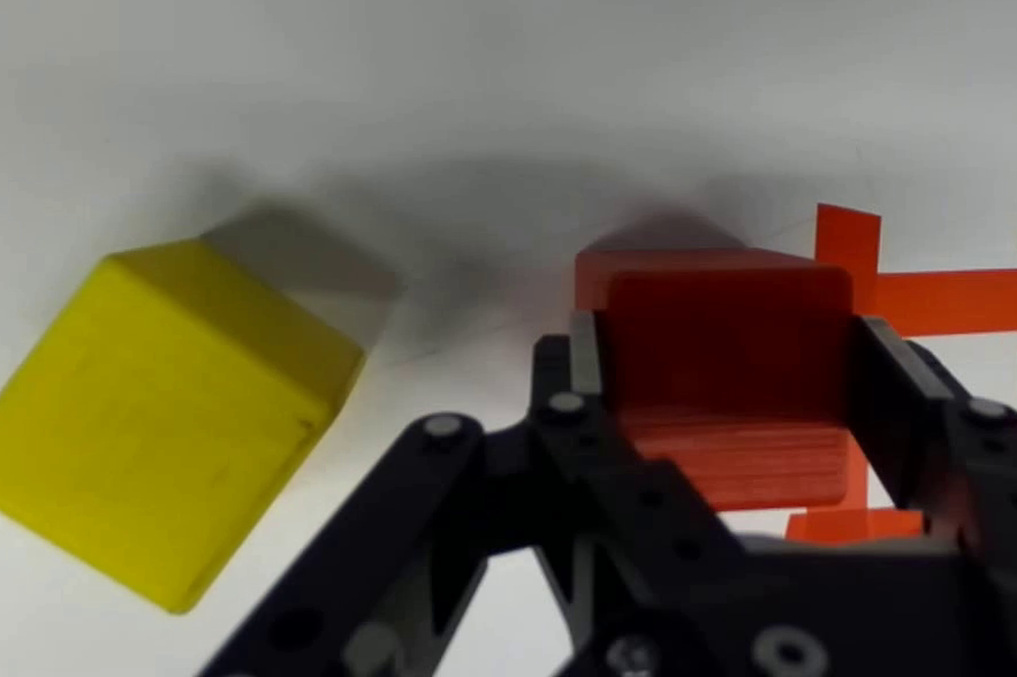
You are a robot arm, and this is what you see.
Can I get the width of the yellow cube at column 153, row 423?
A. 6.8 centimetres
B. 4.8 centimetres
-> B
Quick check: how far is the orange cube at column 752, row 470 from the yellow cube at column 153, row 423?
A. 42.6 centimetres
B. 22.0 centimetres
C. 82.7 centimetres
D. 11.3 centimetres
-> D
